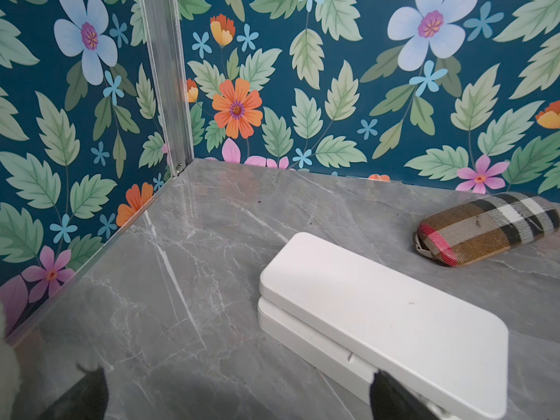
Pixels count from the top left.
To tow the woven tan plaid roll toward the nearer side edge of the picture, do you pull it right?
yes
Could the gripper sweep through the whole left half of the photo and hit the woven tan plaid roll?
no
Suppose I mirror this picture across its horizontal axis. Would the smooth white rectangular box seen at [382, 323] then appear on the right or left?
right
